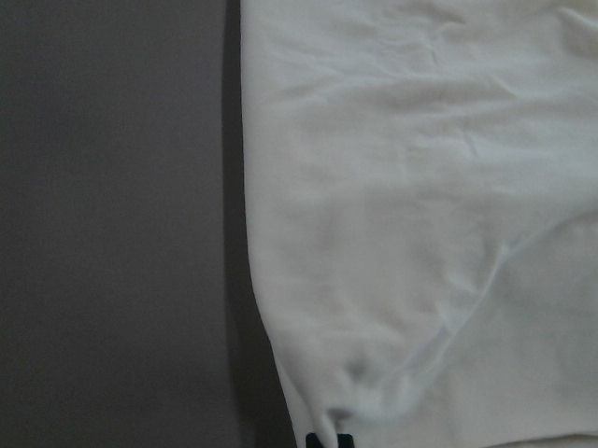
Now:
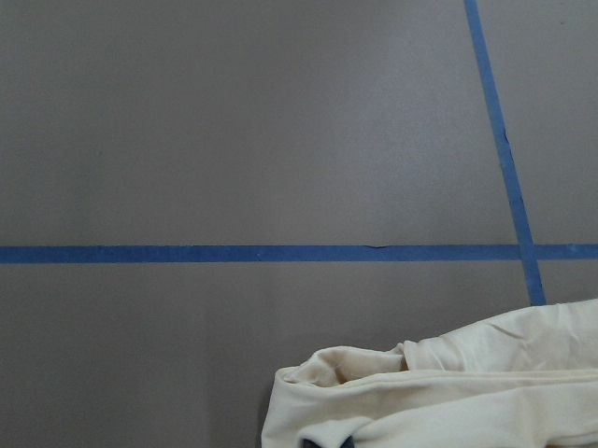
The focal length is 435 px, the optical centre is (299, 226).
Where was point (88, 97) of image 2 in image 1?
out of view
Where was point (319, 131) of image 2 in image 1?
out of view
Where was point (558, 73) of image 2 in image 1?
out of view
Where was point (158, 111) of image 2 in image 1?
out of view
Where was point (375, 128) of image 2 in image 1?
out of view
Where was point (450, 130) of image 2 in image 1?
out of view
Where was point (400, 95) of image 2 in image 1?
out of view
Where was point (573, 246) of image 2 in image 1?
out of view
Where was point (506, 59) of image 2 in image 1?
out of view
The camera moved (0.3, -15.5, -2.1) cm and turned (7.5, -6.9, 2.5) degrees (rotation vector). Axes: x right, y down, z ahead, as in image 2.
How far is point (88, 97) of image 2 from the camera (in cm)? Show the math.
Same point in image 1: out of view, so can't triangulate
Depth ≈ 28.1 cm
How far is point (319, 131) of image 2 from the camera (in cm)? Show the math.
Same point in image 1: out of view, so can't triangulate
Depth ≈ 28.7 cm
